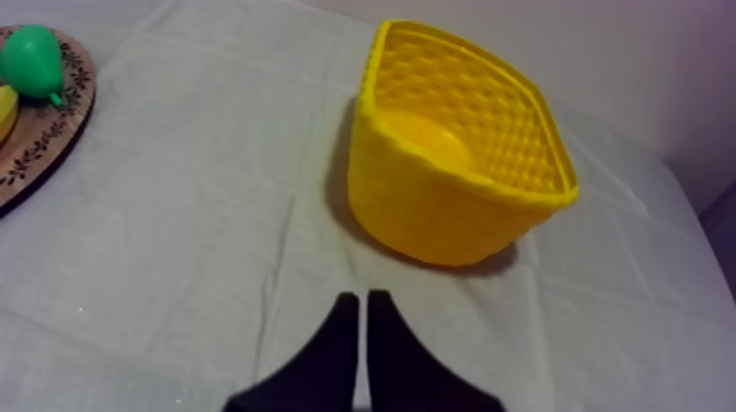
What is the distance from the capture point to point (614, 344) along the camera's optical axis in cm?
37.8

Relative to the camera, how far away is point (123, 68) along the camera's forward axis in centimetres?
37.2

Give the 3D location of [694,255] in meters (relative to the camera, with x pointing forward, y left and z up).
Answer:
(0.574, -0.532, -0.082)

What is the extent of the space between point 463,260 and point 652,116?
25.92 inches

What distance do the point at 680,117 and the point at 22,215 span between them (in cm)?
105.1

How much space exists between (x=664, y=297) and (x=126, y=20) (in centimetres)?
78.1

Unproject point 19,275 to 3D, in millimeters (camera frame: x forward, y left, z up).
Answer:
(213, 251, -47)

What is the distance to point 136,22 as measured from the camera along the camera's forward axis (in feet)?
1.410

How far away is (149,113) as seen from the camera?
349 millimetres

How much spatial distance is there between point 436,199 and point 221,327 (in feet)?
0.549

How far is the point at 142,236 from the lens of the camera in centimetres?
27.5

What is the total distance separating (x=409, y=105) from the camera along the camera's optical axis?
0.478 meters

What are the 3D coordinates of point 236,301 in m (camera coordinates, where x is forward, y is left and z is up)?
(0.274, 0.099, -0.064)

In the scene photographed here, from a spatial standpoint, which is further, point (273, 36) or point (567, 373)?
point (273, 36)

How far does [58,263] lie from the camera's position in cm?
23.3

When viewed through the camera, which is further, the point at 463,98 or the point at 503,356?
the point at 463,98

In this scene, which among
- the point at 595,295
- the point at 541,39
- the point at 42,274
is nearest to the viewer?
the point at 42,274

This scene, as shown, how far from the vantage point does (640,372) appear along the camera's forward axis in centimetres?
36.5

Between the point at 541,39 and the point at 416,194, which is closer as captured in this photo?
the point at 416,194

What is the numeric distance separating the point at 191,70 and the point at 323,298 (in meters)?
0.286

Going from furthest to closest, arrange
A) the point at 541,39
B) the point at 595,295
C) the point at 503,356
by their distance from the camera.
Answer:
the point at 541,39 > the point at 595,295 > the point at 503,356

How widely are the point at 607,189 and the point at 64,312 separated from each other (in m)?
0.663

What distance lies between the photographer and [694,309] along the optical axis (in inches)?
18.79
